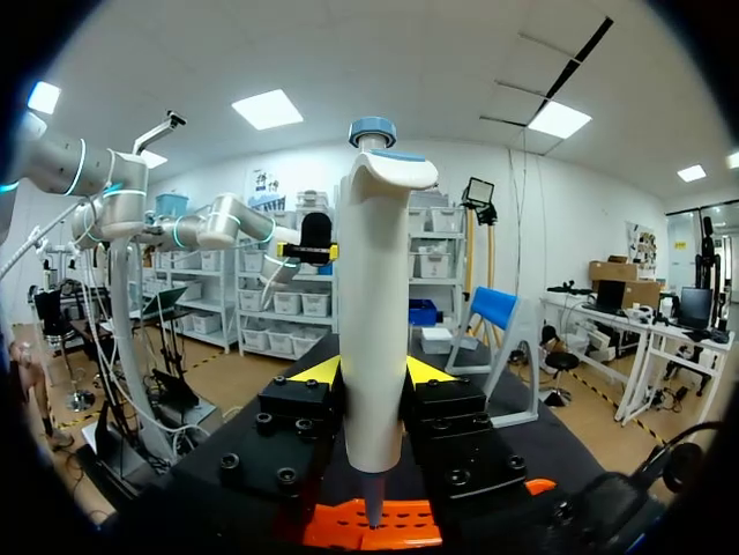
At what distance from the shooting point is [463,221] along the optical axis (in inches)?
84.08

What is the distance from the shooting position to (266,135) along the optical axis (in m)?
2.47

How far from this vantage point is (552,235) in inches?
98.76

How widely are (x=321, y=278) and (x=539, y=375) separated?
8.014 ft

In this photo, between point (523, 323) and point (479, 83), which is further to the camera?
point (479, 83)

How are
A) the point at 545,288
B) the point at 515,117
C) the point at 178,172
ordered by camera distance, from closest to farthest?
the point at 515,117 → the point at 545,288 → the point at 178,172

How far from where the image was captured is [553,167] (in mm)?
2472

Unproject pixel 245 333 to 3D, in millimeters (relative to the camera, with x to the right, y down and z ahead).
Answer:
(-1410, 681, 2337)

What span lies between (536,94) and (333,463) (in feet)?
8.71

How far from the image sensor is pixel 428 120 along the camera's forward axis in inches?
88.06

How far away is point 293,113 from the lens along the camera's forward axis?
6.724 ft

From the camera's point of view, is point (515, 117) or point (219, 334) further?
point (219, 334)

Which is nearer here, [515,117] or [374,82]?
[374,82]

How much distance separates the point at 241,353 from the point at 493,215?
3058 millimetres

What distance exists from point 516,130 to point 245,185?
3.53 m

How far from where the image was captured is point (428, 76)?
1.51m

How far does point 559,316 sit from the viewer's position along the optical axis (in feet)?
7.80

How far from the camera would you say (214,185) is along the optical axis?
2961 mm

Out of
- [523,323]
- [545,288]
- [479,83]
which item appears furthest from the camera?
[545,288]

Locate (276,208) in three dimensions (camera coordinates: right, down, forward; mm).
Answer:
(-1240, -790, 2848)

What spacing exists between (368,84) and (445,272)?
6.035 ft

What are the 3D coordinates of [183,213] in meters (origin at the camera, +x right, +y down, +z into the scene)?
(-2.850, -0.859, 2.729)

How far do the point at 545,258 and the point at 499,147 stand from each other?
5.032ft
